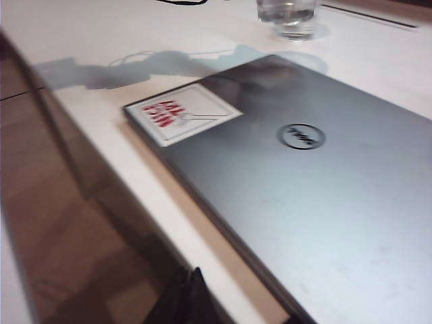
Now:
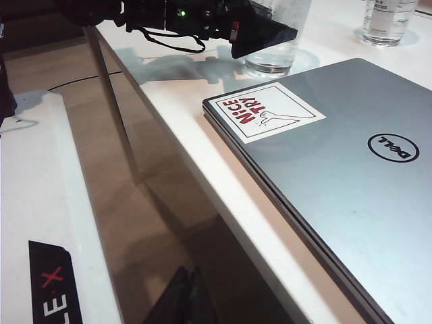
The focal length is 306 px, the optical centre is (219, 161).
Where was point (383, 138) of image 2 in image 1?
[291, 129]
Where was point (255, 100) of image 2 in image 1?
[174, 102]
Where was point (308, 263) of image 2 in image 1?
[226, 256]
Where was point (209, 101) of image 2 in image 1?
[128, 107]
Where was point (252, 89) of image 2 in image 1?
[172, 92]
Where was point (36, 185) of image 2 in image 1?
out of view
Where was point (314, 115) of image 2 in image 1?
[231, 113]
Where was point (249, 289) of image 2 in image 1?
hidden
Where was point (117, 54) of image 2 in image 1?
[34, 67]
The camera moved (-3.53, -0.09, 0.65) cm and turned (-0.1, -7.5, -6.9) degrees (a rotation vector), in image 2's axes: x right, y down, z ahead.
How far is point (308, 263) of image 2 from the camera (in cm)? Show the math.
In image 1: (226, 256)
Lens distortion: small
Without the rotation = (226, 256) rotated by (0.1, 7.5, 6.9) degrees = (255, 259)
Parallax in x = 255 - 308 = -53 px
Pixels from centre = 255 - 219 = 36 px
Depth = (focal length * move right - pixels from centre * move ahead) / parallax = (306 * (-3.53) - 36 * 0.65) / (-53) = (-1080.18 - 23.4) / (-53) = -1103.58 / (-53) = 20.8 cm
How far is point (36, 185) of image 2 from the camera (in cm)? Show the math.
In image 1: out of view, so can't triangulate
Depth ≈ 27.5 cm
